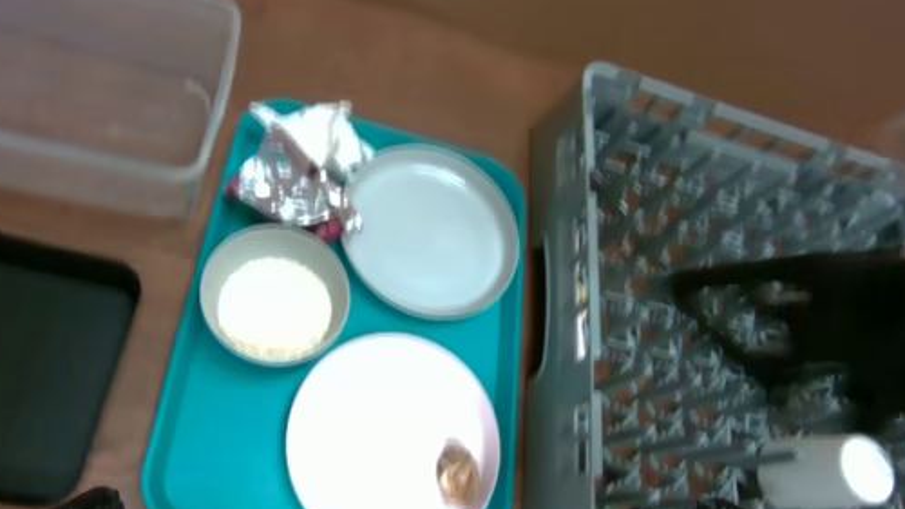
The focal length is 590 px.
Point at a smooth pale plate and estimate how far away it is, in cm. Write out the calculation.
Pixel: (393, 401)
Endpoints: (286, 448), (498, 448)
Size in the image = 498 - 286 = 212 px
Real size ≈ 18.4 cm
Depth = focal length * real size / size in the image = 590 * 18.4 / 212 = 51.2 cm
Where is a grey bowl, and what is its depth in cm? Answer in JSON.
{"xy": [268, 240], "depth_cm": 50.8}
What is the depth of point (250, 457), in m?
0.474
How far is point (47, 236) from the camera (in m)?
0.488
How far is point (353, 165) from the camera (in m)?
0.571
